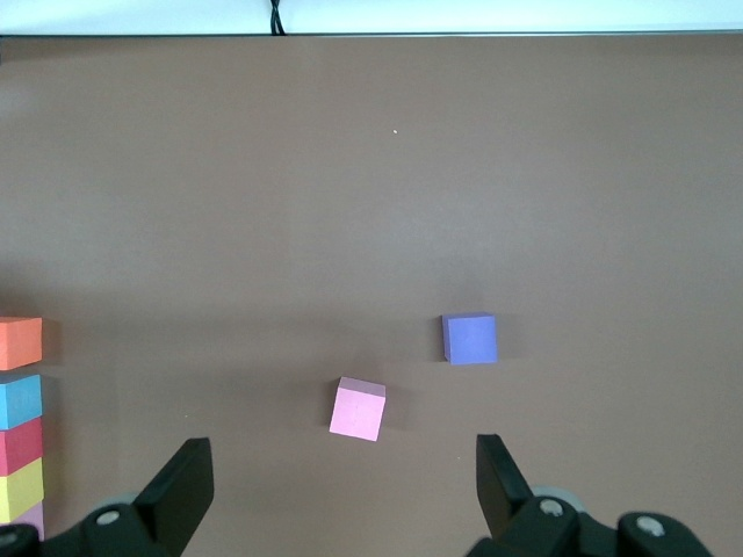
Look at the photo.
The loose pink block lies ahead of the gripper tips, along the gripper axis, by 40 cm.
